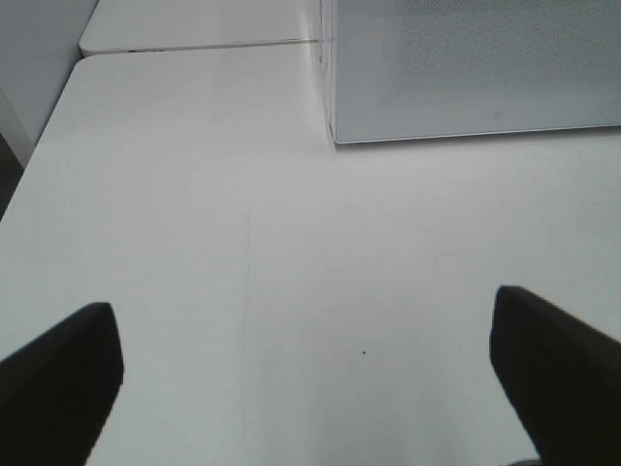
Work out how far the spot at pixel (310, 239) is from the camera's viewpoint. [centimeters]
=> roughly 46.4 cm
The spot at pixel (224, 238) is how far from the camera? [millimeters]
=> roughly 470 mm
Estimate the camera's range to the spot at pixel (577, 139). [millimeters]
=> roughly 541 mm
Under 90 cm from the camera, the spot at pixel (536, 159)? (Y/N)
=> Y
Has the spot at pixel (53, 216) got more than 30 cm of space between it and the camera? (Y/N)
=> Y
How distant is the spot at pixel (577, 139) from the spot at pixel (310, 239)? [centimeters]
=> roughly 32.8 cm
